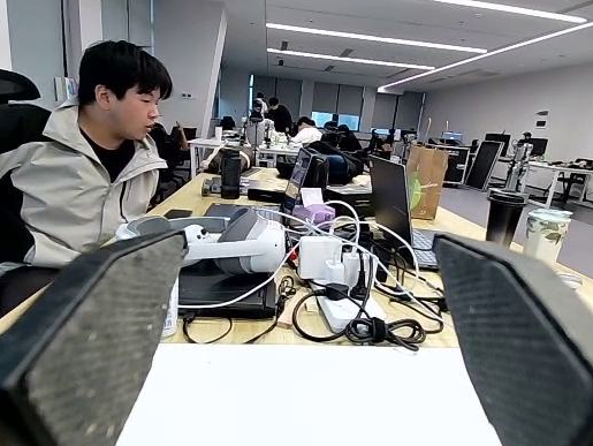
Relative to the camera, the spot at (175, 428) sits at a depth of 34.5 centimeters.
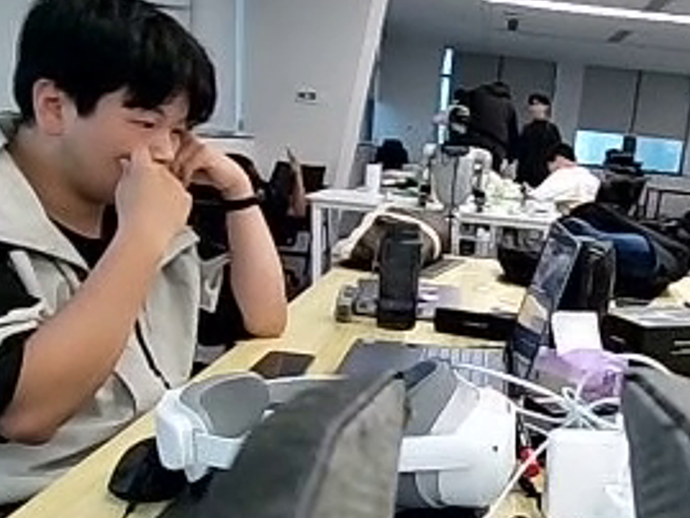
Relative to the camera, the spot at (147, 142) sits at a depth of 101.1 centimeters.
